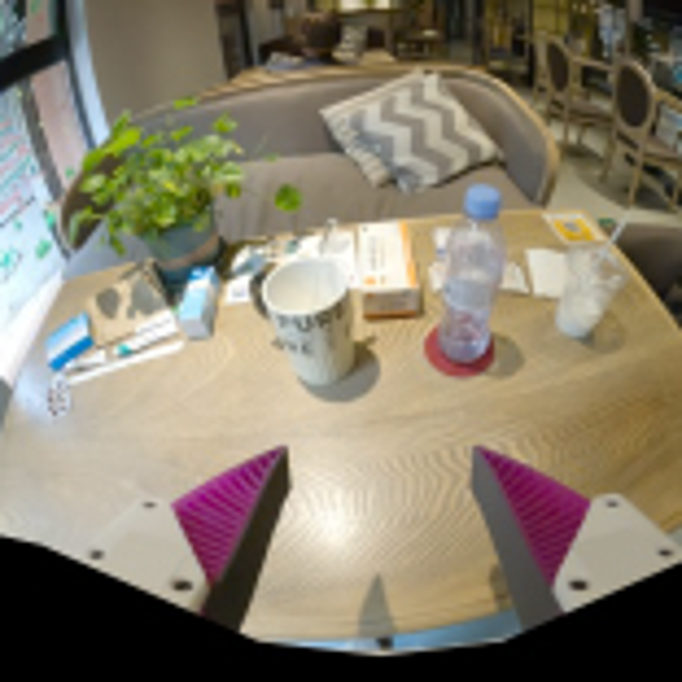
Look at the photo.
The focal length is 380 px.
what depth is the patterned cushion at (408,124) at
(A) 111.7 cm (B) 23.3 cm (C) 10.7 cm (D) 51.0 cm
A
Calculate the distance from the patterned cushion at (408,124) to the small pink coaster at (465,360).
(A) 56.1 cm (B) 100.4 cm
B
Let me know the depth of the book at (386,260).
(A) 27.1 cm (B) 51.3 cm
B
